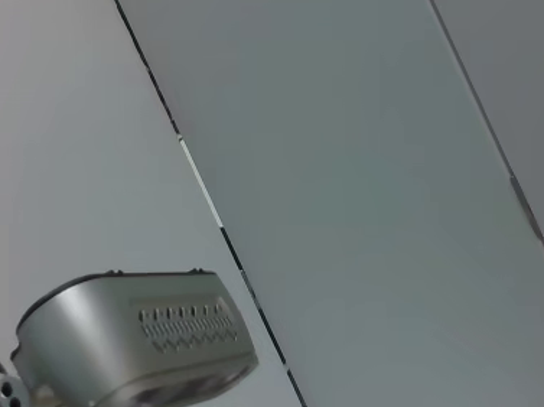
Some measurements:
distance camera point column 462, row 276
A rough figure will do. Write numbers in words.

Sixty-eight centimetres

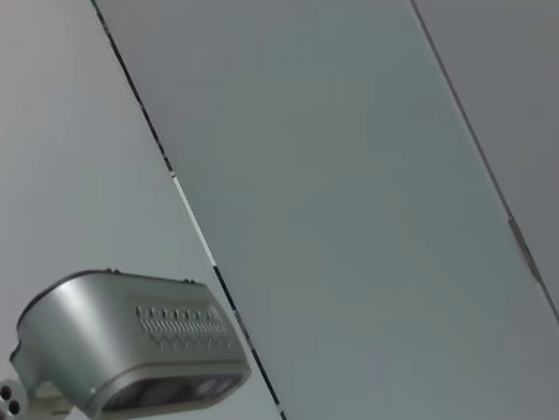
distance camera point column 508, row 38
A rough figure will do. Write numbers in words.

Fifty-five centimetres

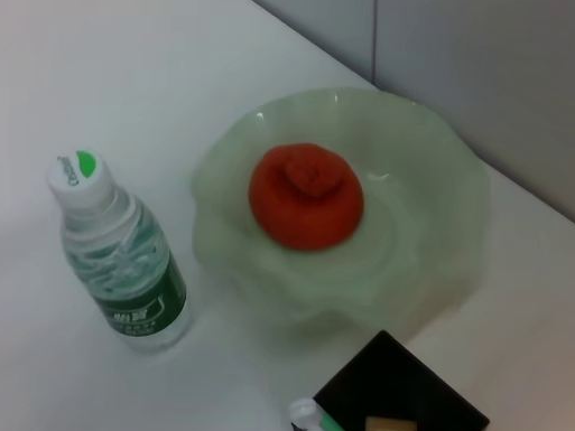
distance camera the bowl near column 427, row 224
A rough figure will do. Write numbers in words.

Fifty-three centimetres

